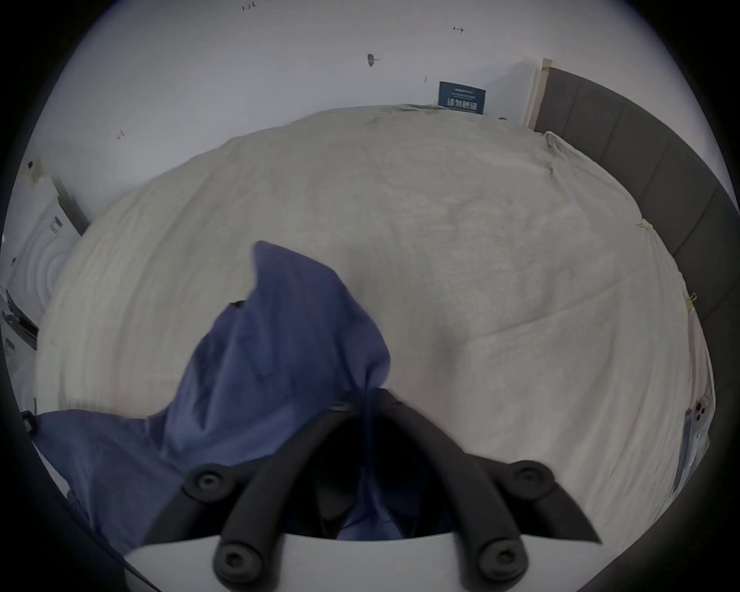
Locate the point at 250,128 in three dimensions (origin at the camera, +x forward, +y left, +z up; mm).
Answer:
(509, 395, 555)

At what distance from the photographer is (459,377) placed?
0.398 feet

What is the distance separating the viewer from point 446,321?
0.140 metres

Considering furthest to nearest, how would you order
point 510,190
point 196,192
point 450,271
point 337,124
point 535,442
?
point 337,124 > point 196,192 > point 510,190 > point 450,271 > point 535,442

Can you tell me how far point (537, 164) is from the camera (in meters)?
0.280

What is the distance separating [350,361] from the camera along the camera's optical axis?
122 millimetres

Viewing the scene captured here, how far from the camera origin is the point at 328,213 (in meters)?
0.202

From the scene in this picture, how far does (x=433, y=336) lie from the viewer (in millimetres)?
135

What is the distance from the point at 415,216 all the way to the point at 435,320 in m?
0.106

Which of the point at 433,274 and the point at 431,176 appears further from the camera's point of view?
the point at 431,176

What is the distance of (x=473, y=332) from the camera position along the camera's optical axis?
5.33 inches

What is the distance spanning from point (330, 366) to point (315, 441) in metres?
0.064

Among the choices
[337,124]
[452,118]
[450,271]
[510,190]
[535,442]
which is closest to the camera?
[535,442]

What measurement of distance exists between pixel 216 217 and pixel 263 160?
0.526 ft

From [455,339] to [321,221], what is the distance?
0.155m

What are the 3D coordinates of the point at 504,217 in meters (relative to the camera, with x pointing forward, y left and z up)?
(0.195, -0.142, 0.084)

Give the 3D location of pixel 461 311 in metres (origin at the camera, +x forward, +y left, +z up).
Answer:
(0.143, -0.063, -0.010)

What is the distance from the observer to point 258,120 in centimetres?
49.7

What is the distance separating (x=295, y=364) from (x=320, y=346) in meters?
0.020

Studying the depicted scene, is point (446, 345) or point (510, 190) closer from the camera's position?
point (446, 345)

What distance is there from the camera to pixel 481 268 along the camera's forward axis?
162mm

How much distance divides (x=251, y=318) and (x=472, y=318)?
154 mm

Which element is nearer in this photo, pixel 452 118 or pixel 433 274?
pixel 433 274
